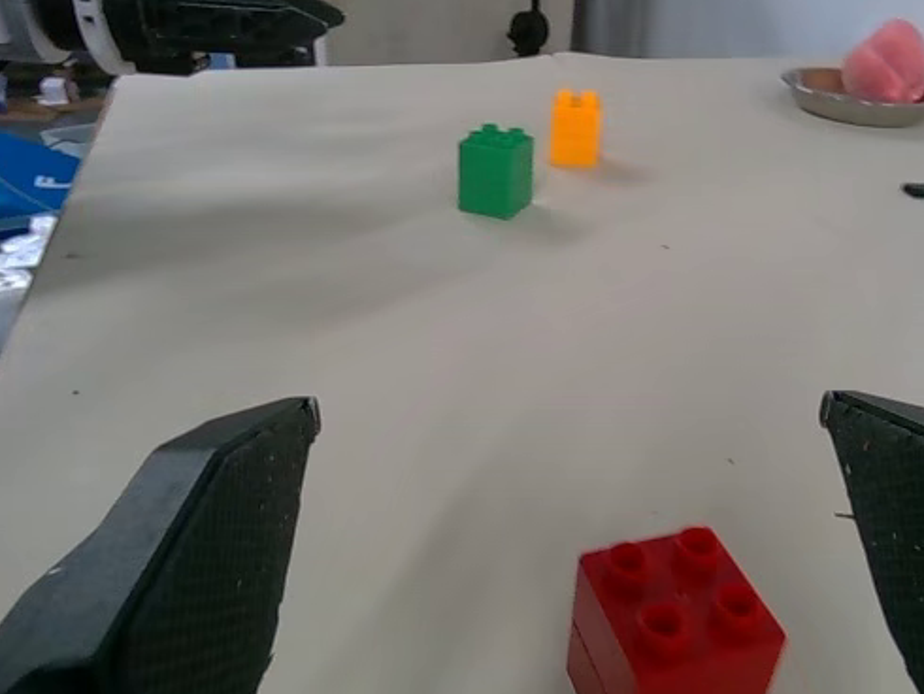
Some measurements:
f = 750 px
- Edge to edge, how wide is the green cube at (495,157)? In centimeters, please.
- 4.1 cm
- What's the distance from my viewpoint to the green cube at (495,157)? In centimeters, please.
- 38.8 cm
